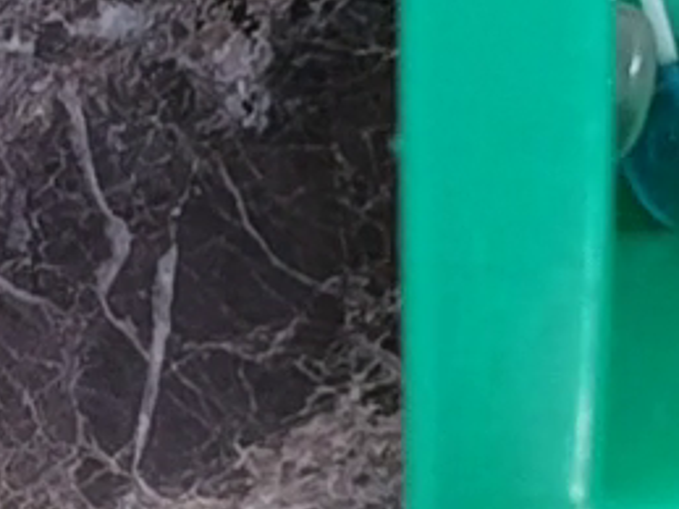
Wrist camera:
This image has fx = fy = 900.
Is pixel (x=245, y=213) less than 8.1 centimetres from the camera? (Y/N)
N.
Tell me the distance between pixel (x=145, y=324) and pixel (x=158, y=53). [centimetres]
roughly 5 centimetres
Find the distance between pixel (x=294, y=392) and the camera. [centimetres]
The camera is 16 centimetres from pixel (x=294, y=392).
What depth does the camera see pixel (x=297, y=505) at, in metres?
0.16 metres from the camera.
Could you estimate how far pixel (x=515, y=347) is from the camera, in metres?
Around 0.05 metres.
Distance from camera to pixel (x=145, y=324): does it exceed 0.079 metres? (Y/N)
Y.
